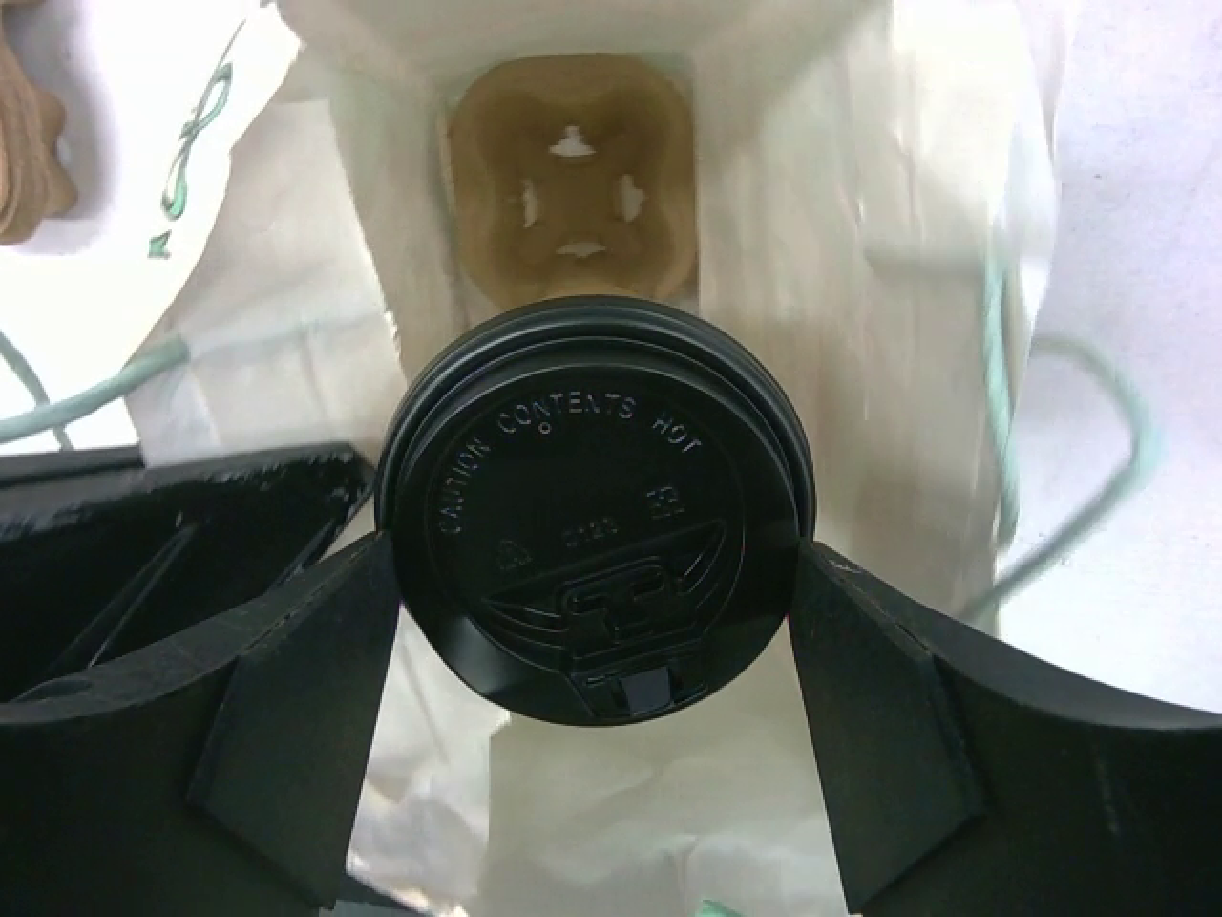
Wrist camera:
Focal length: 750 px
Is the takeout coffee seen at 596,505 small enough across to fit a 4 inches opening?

Yes.

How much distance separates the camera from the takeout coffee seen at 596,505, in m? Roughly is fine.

0.14 metres.

